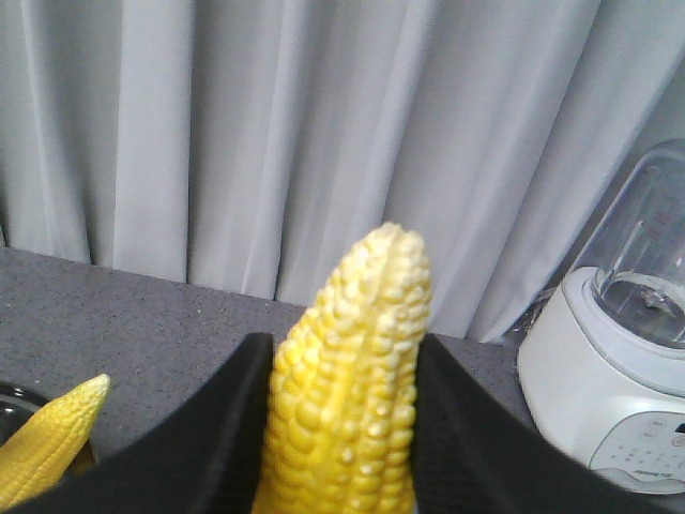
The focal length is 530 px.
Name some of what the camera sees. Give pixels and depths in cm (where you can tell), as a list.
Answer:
- pale pleated curtain (269, 140): 60.4 cm
- clear jar (658, 246)

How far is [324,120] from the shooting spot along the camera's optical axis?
0.615 metres

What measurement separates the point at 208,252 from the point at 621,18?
550 mm

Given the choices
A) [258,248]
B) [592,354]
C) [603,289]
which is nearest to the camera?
[592,354]

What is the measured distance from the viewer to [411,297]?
10.5cm

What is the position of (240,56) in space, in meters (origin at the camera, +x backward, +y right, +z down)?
(-0.577, -0.110, -0.201)

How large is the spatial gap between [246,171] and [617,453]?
1.716 feet

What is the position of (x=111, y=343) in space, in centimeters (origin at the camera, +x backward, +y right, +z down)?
(-59.3, -25.6, 11.5)

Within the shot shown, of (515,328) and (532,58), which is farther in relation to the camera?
(515,328)

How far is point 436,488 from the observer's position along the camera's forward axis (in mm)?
95

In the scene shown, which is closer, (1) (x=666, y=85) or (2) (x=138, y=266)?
(1) (x=666, y=85)

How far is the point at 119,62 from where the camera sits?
57.8 centimetres

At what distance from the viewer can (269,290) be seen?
2.362ft

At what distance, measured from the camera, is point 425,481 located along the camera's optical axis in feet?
0.332

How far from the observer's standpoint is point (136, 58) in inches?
22.24

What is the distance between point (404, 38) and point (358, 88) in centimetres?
7.9

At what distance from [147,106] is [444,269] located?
1.380ft

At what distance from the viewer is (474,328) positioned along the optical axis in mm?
738
